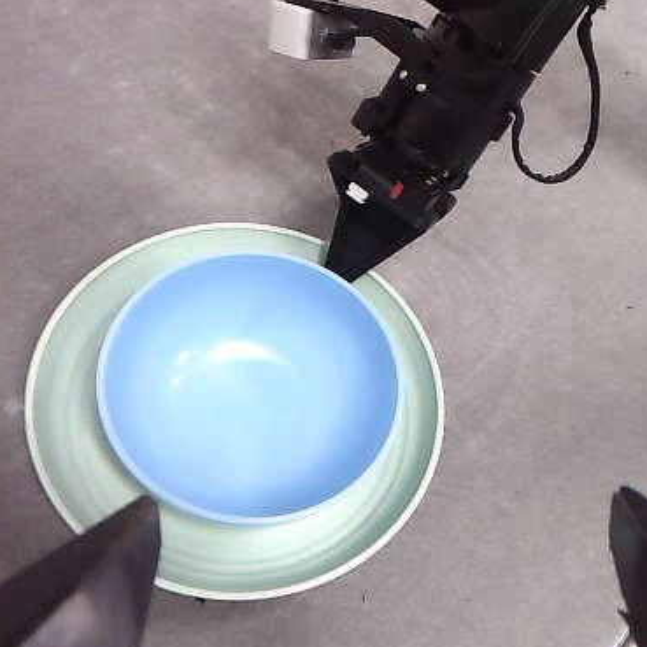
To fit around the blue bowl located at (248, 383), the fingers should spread fourteen centimetres.
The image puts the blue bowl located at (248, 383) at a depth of forty-two centimetres.
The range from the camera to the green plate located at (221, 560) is thirty-five centimetres.
